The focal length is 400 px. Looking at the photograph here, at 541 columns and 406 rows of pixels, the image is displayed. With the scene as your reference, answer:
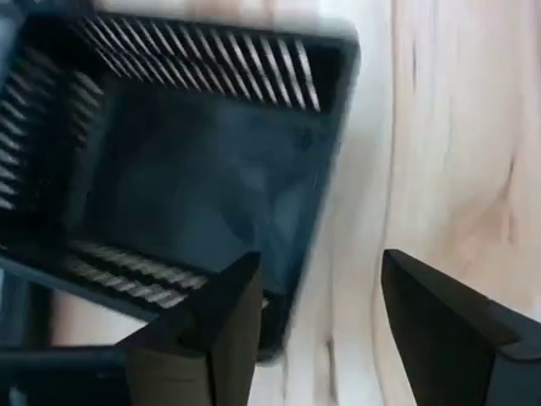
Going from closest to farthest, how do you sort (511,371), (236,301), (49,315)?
(511,371) → (236,301) → (49,315)

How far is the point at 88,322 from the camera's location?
20.6cm

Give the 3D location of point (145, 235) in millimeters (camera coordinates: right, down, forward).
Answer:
(-63, 17, 202)

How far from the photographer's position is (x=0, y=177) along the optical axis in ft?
0.63

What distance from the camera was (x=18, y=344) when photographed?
0.663ft

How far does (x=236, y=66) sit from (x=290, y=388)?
14.3 cm

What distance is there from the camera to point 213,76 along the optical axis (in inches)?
7.29

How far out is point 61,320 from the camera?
21.1 centimetres

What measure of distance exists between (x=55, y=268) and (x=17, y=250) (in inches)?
1.19

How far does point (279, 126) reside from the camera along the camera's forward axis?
0.19 meters

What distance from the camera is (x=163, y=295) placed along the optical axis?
0.16 m

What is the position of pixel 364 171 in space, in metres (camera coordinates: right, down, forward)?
(0.043, -0.014, 0.176)

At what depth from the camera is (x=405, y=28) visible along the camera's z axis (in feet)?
0.59

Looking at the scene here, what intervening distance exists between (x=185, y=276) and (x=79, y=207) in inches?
3.13

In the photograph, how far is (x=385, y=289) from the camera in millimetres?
100

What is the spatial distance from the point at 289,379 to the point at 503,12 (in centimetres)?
18.7

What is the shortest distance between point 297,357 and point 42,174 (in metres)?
0.16

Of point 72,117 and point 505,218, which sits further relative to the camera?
point 72,117

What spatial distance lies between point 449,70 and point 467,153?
38 millimetres

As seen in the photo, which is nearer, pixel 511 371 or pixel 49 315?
pixel 511 371

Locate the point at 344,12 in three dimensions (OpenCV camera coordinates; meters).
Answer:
(0.036, -0.092, 0.188)

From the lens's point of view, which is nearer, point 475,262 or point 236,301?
point 236,301

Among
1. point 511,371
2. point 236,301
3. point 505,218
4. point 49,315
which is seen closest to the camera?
point 511,371
